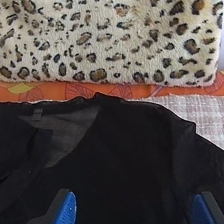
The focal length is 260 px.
- Report the depth value at point (143, 15).
- 347 mm.
- Please report the distance between the lens and point (47, 151).
- 303 mm.
- How far is point (169, 38) from where the picture was taken?
- 344 mm.
- Is point (166, 142) more in the foreground than point (131, 109)? Answer yes or no.
- Yes.
- checking depth order, point (181, 45) or point (66, 80) nearer the camera?
- Point (181, 45).
